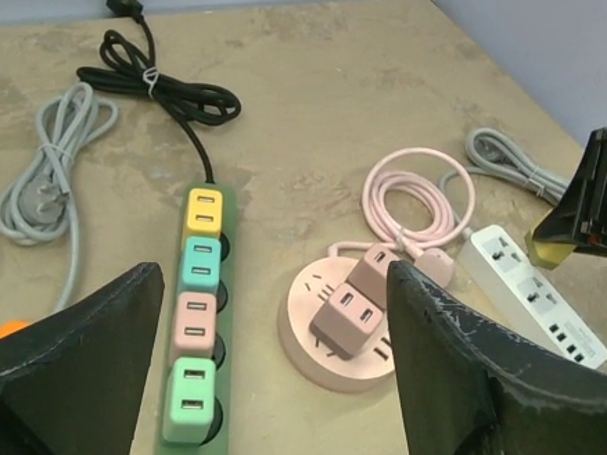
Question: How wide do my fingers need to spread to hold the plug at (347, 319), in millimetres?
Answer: 41mm

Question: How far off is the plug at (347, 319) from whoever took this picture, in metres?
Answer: 0.382m

